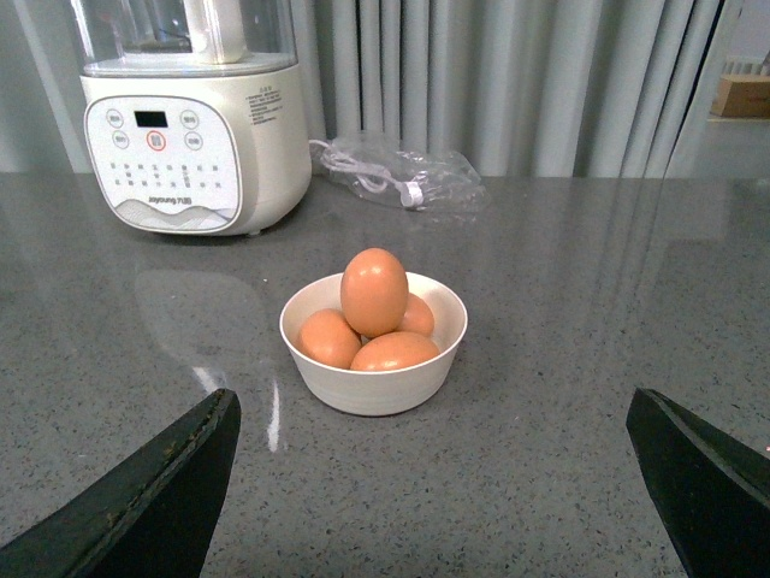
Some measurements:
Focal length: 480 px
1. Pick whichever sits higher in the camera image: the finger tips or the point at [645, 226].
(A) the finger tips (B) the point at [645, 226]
(B) the point at [645, 226]
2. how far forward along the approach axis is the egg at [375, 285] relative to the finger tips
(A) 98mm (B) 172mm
(B) 172mm
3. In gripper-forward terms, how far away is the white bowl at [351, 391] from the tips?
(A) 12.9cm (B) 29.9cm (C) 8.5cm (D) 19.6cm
(A) 12.9cm
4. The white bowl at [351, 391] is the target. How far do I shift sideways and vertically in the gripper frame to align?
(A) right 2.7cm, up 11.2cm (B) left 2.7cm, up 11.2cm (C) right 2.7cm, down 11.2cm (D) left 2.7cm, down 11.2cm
(D) left 2.7cm, down 11.2cm
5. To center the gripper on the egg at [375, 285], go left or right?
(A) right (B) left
(B) left
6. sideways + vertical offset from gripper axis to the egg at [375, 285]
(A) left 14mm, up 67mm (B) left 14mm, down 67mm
(B) left 14mm, down 67mm
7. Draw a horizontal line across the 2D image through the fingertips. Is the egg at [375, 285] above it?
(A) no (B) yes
(B) yes
